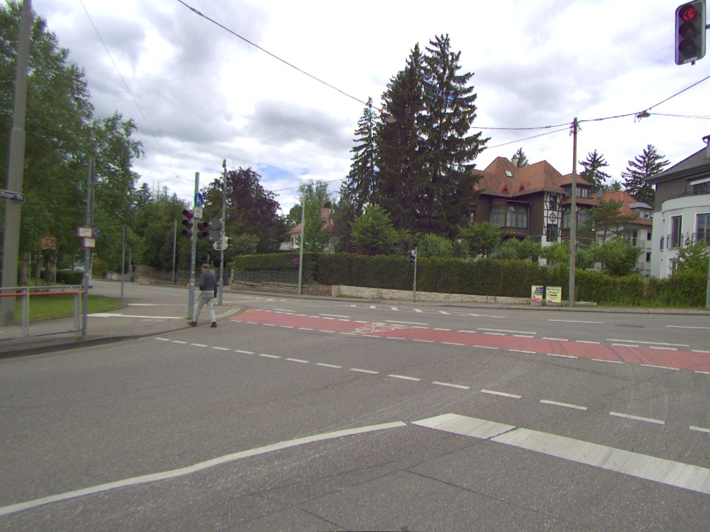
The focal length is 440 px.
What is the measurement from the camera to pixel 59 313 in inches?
502

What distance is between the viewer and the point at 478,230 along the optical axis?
3625 cm

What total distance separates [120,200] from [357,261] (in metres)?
16.5

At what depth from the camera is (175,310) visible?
1439 centimetres

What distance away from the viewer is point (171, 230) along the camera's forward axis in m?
60.8

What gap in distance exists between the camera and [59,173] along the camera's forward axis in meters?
19.1

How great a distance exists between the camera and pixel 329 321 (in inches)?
488

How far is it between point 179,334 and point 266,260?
94.7 ft

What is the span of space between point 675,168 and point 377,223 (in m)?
25.2

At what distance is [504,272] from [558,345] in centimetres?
1893

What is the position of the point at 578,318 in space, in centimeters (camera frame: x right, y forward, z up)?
(712, 1363, -161)

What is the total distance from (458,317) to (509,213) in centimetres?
4144

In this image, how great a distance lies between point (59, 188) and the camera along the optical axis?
59.5 feet

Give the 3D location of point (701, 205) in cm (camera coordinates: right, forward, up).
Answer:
(2486, 3041, 419)

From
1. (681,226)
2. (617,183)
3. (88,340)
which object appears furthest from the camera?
(617,183)

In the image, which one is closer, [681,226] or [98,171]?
[98,171]

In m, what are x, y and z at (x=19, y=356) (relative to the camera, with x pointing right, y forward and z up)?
(-5.78, 7.78, -1.50)

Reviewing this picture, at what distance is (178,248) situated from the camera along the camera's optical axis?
55.0 m

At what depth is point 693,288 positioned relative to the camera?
22.7 meters

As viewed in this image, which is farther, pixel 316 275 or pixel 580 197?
pixel 580 197

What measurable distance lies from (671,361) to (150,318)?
1220 cm

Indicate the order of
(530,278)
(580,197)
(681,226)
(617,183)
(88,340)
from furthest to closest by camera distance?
(617,183)
(580,197)
(681,226)
(530,278)
(88,340)

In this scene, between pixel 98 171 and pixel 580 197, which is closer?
pixel 98 171
